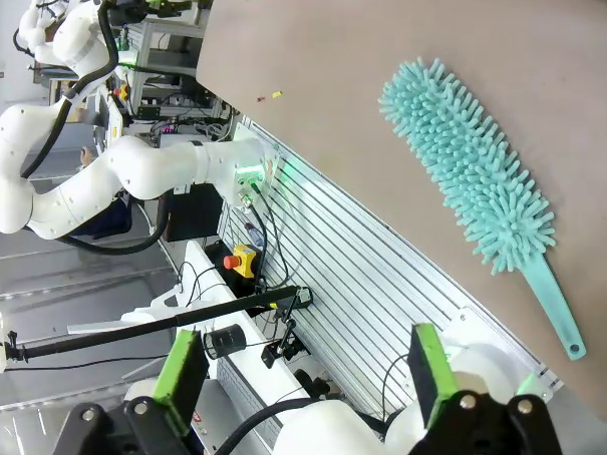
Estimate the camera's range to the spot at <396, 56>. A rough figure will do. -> 48 cm
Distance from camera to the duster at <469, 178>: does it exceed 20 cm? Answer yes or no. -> yes
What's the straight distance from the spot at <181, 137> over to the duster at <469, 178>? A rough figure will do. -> 245 cm
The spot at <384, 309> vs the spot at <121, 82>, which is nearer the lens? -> the spot at <384, 309>
